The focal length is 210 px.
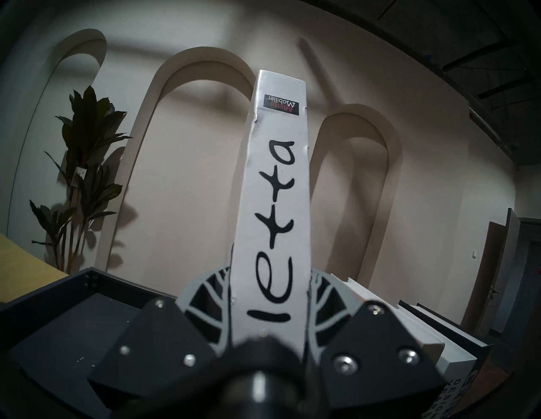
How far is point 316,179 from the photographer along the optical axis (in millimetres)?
1728

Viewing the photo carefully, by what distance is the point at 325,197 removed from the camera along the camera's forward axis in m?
1.743

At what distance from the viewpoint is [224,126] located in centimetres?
160.6

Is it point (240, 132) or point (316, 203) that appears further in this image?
point (316, 203)

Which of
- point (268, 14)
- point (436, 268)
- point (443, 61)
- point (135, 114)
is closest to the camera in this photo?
point (135, 114)

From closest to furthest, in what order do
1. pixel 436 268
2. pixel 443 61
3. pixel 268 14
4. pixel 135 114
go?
pixel 135 114 → pixel 268 14 → pixel 436 268 → pixel 443 61

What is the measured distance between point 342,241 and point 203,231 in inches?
46.01

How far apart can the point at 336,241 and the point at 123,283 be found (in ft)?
5.354

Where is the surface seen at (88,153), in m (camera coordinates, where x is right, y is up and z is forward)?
(-1.155, 0.369, 1.153)

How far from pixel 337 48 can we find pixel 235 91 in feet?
3.057

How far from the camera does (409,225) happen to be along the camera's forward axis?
5.392ft

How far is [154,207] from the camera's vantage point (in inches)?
60.96

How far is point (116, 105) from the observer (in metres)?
1.297

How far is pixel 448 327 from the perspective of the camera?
0.211m

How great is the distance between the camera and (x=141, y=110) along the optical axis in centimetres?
134.7

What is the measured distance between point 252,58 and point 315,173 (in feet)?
3.354

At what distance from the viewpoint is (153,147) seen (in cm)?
153.6

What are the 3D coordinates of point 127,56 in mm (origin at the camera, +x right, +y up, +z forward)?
(-1064, 1174, 1291)

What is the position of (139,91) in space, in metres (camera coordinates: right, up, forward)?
(-0.922, 0.860, 1.320)

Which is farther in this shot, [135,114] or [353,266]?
[353,266]

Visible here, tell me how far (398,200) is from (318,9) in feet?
5.963

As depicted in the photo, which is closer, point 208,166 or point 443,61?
point 208,166

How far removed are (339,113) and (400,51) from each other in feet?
3.067
